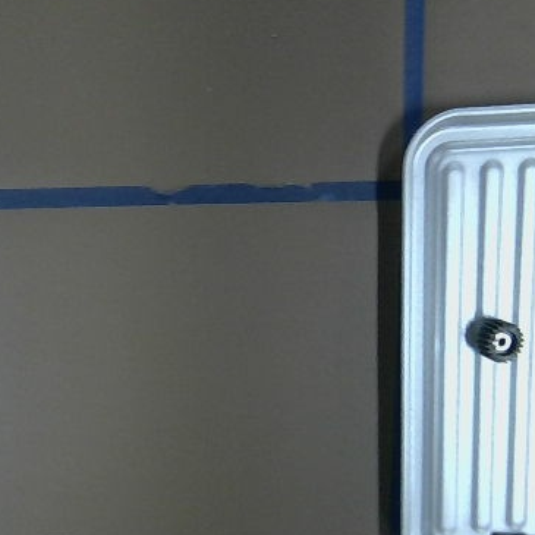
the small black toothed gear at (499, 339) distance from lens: 36.2 cm
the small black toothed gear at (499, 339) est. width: 2.6 cm
